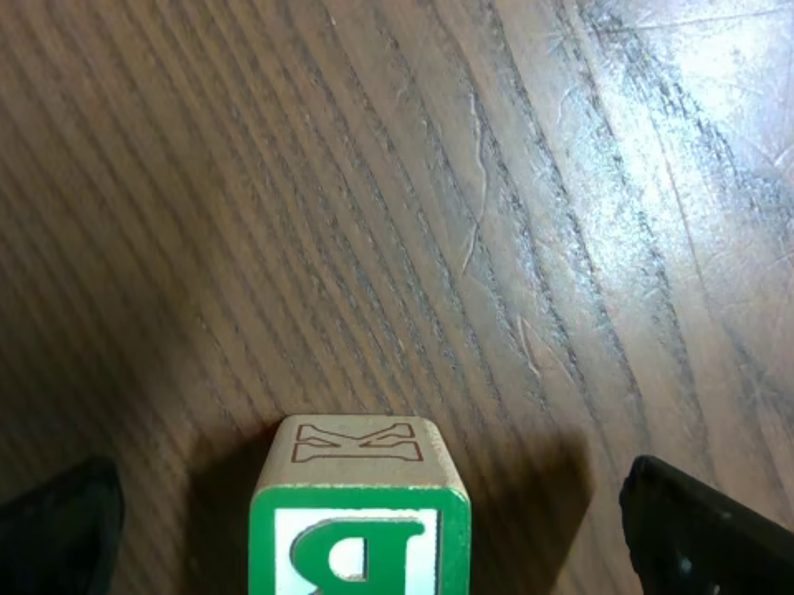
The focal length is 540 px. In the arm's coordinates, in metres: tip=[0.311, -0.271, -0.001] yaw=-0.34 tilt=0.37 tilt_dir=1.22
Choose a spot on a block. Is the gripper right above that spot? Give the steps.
Block: pixel (361, 503)
Where the gripper would land: (362, 488)
Error right in the picture ≈ 0.000 m
Error up in the picture ≈ 0.009 m (measured in the arm's xy plane; from this camera angle, the point appears below the landing spot)
Picture right, in the arm's axes = (cos(yaw), sin(yaw)) = (cos(-0.34), sin(-0.34)) = (0.943, -0.333)
Picture up, in the arm's axes = (-sin(yaw), cos(yaw)) = (0.333, 0.943)
Move = error right * picture right + error up * picture up = 0.000 * (0.943, -0.333) + 0.009 * (0.333, 0.943) = (0.003, 0.008) m
Goal = tip + move = (0.311, -0.271) + (0.003, 0.008) = (0.314, -0.263) m
Distance to move = sqrt(0.003^2 + 0.008^2) = 0.009 m
Lined up (within 0.02 m)? 0.009 < 0.02, so yes
